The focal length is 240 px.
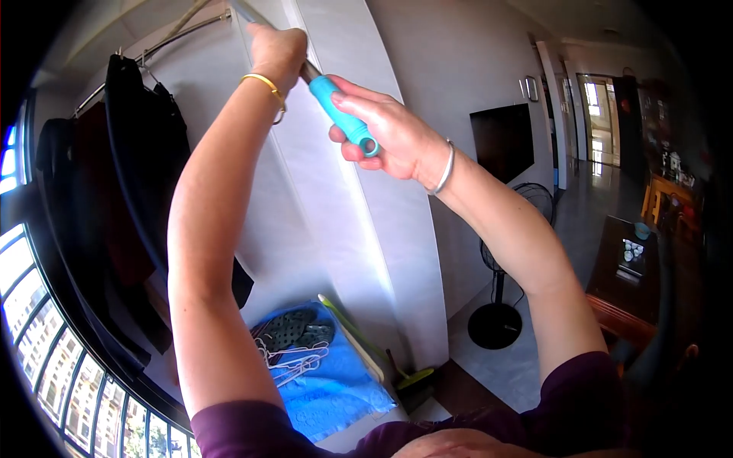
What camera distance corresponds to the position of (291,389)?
0.60 m

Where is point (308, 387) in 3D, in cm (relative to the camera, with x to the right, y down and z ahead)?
(-15.2, 47.0, 60.9)

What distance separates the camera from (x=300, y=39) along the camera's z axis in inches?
7.03

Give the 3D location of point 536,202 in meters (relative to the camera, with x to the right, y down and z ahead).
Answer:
(0.840, -0.154, 0.866)

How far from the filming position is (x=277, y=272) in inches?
37.18

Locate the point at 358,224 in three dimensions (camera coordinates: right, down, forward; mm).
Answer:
(4, -38, 852)

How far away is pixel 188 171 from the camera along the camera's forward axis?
0.16m

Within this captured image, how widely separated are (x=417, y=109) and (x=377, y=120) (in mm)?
970

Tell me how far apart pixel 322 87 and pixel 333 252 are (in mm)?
689

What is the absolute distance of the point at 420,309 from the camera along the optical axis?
1.01 metres

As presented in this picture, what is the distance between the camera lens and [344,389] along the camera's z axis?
0.58 metres

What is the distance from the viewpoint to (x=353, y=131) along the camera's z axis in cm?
22.3

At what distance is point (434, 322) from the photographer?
1087 mm

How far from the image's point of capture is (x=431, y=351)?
1.15 m

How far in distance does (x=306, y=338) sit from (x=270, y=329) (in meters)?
0.15

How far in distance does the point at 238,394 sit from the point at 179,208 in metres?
0.16

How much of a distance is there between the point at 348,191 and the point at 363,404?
68.2 cm

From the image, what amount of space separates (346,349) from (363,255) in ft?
1.18
